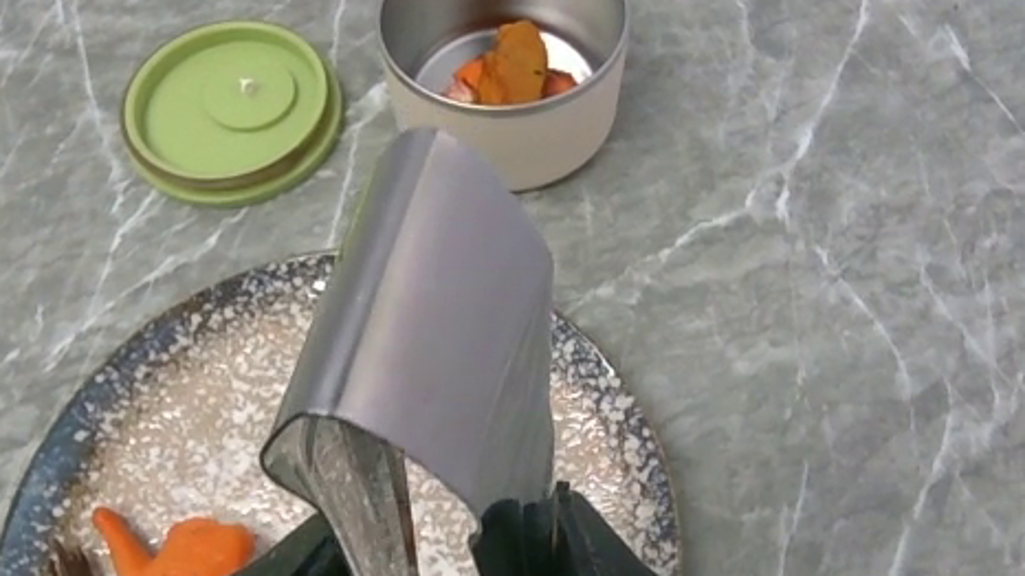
(1) In the image, going from the plate at (159, 438) to the lid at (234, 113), is the direction up or down?
Solution: up
(2) Is the lid less than 27 centimeters wide from edge to edge?
Solution: yes
(3) With the gripper camera fixed, should the plate at (159, 438) be shifted right or left to centre it horizontally?
Solution: right
